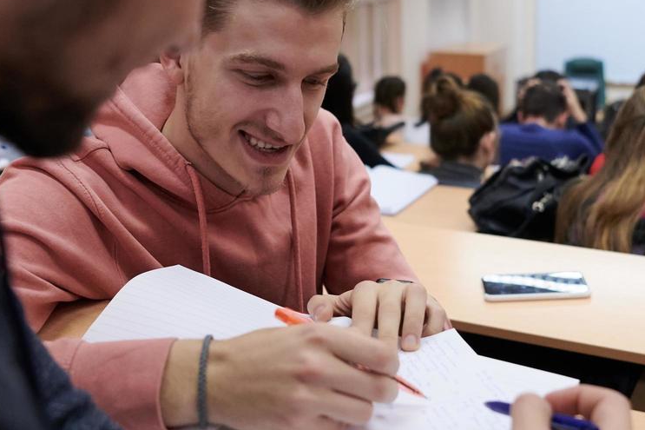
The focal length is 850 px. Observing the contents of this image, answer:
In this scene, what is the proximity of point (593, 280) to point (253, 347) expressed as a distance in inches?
47.2

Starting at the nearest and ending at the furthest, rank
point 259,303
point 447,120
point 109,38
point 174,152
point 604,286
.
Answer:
point 109,38
point 259,303
point 174,152
point 604,286
point 447,120

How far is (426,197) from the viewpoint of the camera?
10.4 ft

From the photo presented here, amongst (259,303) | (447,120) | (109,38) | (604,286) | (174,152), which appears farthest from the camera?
(447,120)

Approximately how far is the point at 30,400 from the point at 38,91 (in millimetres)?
166

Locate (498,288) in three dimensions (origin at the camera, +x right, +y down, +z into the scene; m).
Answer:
(0.38, 0.16, 1.82)

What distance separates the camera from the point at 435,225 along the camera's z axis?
2.87 meters

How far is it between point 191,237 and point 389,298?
0.39 m

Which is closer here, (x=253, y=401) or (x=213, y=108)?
(x=253, y=401)

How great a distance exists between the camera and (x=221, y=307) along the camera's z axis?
1073 millimetres

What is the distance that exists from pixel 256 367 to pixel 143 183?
1.80 feet

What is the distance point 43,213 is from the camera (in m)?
1.19

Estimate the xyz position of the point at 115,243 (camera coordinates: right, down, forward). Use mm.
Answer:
(-304, 41, 1272)

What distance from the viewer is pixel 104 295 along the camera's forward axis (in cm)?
125

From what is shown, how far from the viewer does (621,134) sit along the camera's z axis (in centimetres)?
229

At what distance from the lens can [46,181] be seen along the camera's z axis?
122 cm

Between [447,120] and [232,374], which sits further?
[447,120]

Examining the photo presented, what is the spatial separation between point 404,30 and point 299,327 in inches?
258

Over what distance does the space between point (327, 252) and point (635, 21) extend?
7645mm

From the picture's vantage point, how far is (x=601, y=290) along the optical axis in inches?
71.1

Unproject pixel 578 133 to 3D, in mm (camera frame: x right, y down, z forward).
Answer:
(1348, -429, 4364)

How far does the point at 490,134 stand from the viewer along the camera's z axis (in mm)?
3609

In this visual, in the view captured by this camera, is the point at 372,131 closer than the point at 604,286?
No
